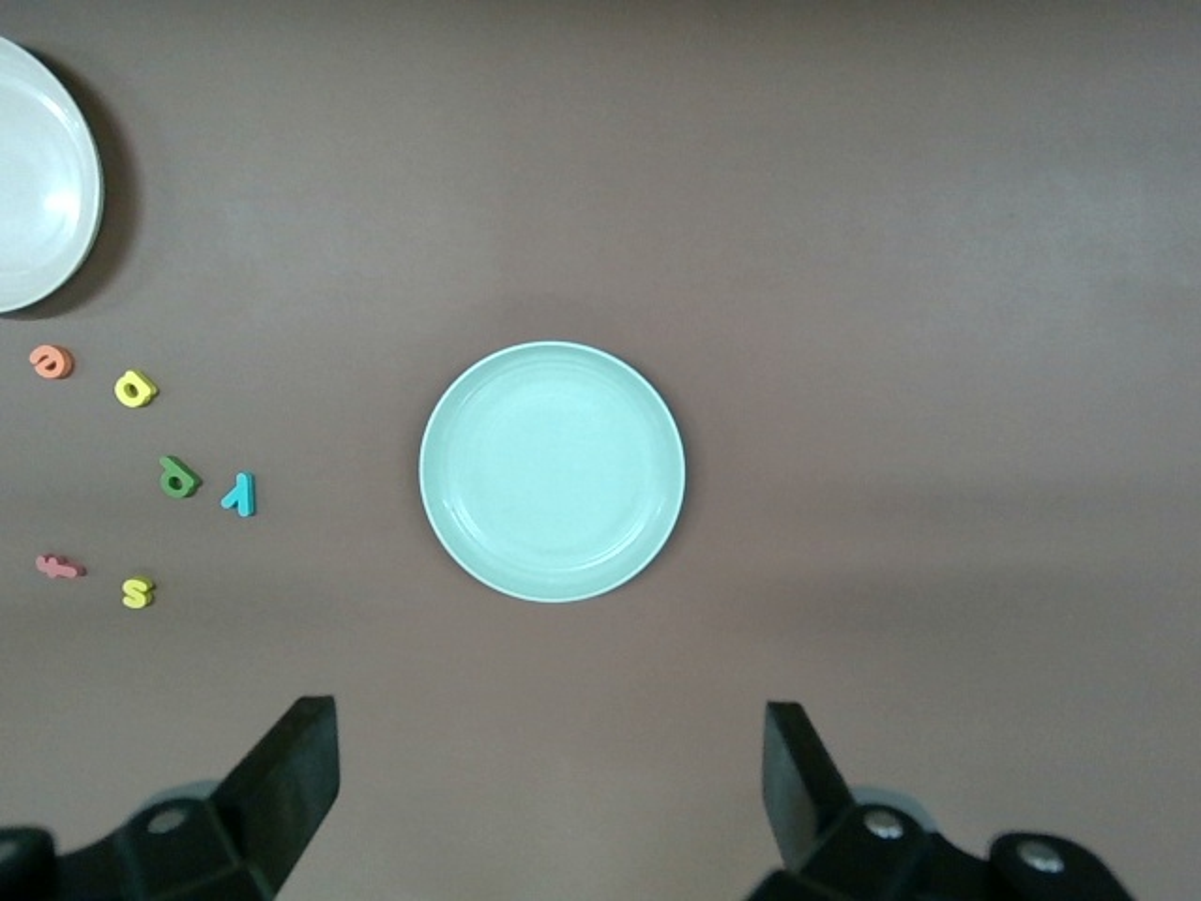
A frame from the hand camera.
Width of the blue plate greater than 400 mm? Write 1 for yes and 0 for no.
0

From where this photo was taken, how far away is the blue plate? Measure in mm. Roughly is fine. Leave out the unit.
558

